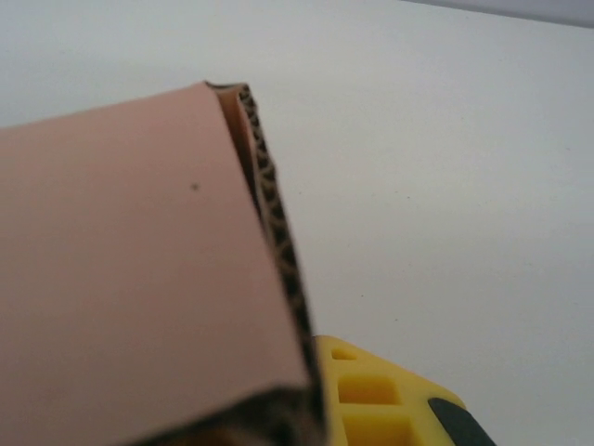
Determine whether point (x=481, y=277) is located at a distance greater than 4 inches from the camera. Yes
Give me the direct distance from point (x=395, y=34) to point (x=385, y=67). [inches] ~1.9 inches
Which is closest to the camera between point (x=251, y=42) and point (x=532, y=375)? Point (x=532, y=375)
